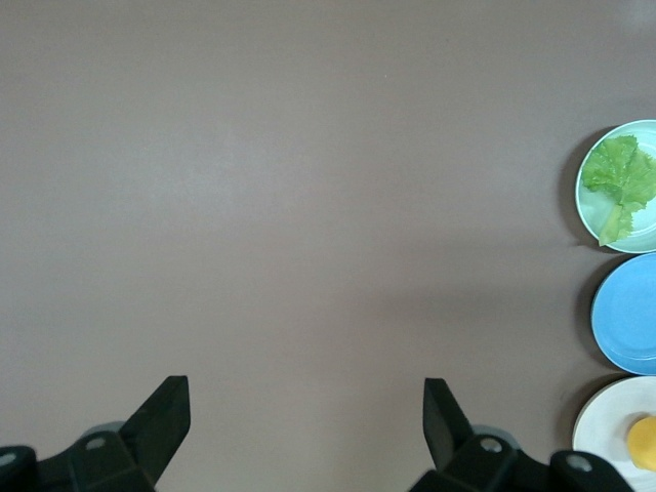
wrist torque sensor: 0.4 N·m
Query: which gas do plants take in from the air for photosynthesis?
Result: carbon dioxide
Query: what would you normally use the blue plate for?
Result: it's normally used for holding or serving food.
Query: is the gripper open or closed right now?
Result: the gripper is open, with its two fingers spread wide apart.
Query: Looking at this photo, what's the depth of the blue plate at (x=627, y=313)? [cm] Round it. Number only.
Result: 63
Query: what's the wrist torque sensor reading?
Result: the wrist torque sensor reads 0.4 N·m.
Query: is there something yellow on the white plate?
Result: yes, there's a yellow thing on the white plate.
